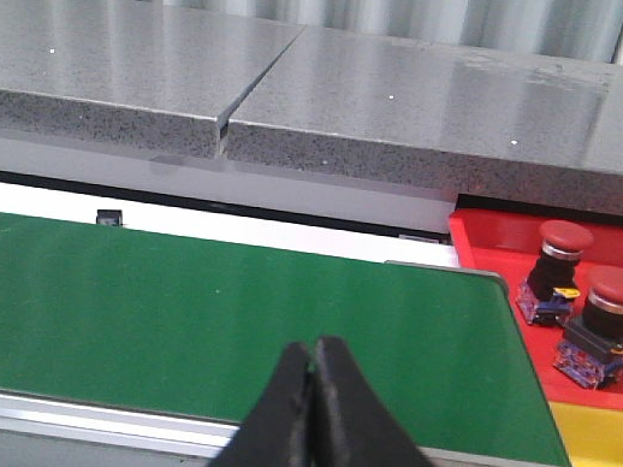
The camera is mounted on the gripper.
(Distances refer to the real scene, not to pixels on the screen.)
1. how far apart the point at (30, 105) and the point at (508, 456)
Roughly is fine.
roughly 48 cm
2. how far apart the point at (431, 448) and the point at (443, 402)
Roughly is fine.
roughly 3 cm
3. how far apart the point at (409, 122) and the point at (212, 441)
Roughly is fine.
roughly 40 cm
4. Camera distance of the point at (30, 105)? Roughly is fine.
roughly 53 cm
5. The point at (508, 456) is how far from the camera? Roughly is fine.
roughly 25 cm
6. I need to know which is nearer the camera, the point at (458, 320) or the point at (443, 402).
the point at (443, 402)
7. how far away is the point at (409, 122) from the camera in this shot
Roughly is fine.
roughly 57 cm
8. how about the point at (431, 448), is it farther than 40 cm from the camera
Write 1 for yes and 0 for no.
0
